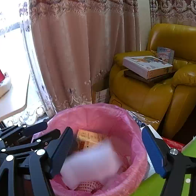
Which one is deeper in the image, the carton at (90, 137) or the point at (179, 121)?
the point at (179, 121)
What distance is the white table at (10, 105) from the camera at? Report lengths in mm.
443 millimeters
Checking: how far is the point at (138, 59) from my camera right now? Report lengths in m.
0.968 meters
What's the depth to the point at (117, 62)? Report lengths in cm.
111.4 centimeters
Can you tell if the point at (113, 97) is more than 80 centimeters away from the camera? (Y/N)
Y
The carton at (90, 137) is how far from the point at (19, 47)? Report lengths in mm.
1130 millimeters
